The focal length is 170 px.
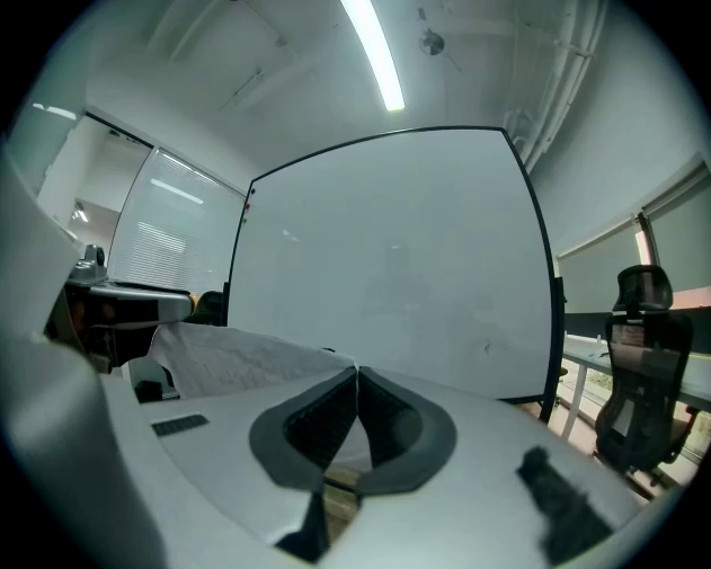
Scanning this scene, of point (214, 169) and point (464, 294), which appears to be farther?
point (214, 169)

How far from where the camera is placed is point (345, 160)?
1.849ft

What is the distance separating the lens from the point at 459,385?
0.344 metres

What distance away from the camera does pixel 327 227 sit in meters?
0.540

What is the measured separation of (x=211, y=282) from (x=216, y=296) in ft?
3.451

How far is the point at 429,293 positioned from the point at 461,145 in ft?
1.675

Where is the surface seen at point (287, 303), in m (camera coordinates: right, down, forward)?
(-0.229, 0.065, 0.554)

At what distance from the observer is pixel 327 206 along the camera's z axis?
0.554 metres

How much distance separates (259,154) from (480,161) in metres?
2.852

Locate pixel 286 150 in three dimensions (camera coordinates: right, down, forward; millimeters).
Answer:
(-1053, -2048, 2103)

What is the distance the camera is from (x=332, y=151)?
23.46 inches

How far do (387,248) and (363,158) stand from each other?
37.4cm

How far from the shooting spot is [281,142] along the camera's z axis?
6.415ft

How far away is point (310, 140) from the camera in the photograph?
2018mm

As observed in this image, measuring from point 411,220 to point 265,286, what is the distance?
55.9 centimetres

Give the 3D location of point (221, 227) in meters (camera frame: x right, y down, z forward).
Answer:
(-1.618, -0.693, 1.692)

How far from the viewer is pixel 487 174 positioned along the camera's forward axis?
0.379 meters

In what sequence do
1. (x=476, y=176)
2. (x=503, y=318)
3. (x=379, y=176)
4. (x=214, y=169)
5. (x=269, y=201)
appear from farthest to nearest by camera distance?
(x=214, y=169), (x=269, y=201), (x=379, y=176), (x=476, y=176), (x=503, y=318)

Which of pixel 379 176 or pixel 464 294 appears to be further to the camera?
pixel 379 176

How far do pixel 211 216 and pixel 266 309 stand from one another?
1.886 meters

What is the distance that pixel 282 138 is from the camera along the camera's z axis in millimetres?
1896

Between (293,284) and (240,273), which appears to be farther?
(240,273)

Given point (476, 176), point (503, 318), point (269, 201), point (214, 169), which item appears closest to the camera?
point (503, 318)
